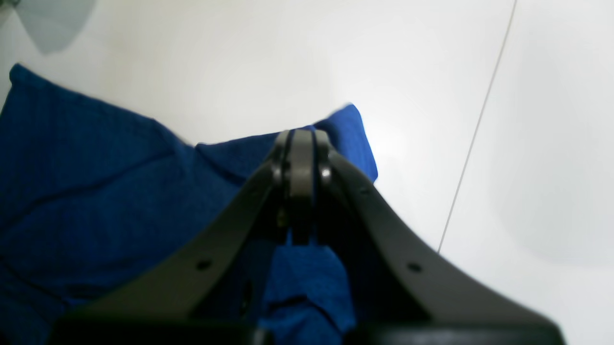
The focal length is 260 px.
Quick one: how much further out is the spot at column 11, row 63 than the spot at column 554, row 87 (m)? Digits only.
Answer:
0.067
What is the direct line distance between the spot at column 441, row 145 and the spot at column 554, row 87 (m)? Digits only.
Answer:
0.119
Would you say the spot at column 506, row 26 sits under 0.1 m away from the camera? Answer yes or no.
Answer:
no
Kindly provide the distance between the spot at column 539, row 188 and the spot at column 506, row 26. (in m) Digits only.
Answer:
0.160
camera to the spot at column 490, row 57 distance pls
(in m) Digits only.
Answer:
0.254
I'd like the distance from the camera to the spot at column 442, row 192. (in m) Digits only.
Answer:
0.251
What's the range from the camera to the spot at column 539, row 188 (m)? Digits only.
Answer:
0.243
